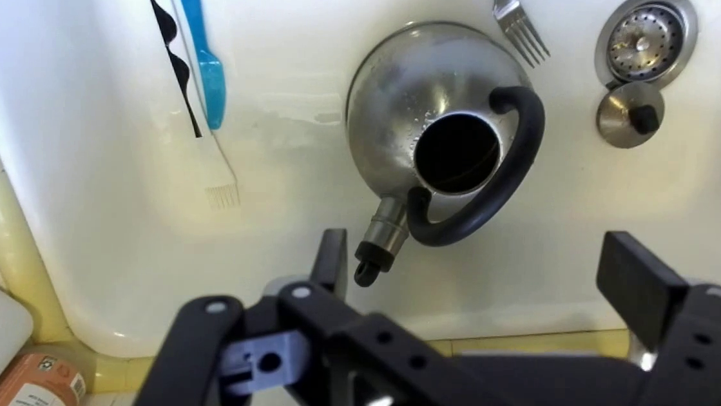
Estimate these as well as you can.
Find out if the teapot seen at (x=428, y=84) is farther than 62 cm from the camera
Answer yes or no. No
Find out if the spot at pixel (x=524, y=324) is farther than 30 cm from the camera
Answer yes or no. Yes
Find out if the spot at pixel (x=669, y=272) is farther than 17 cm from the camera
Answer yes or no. No
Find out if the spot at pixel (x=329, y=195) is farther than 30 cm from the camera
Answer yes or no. Yes
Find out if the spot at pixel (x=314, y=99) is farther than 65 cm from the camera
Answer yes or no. No
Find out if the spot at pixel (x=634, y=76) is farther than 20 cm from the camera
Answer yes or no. Yes
